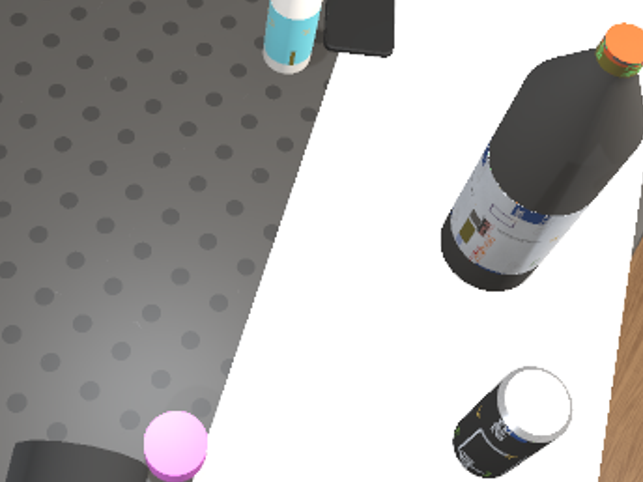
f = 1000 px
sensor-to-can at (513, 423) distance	69.5 cm.
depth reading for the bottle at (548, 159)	67.6 cm.
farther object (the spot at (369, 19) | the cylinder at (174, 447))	The spot at (369, 19).
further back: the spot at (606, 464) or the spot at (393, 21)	The spot at (606, 464).
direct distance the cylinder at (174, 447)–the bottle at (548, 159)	34.6 cm.
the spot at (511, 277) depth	84.9 cm.
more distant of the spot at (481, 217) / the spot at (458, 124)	The spot at (458, 124).
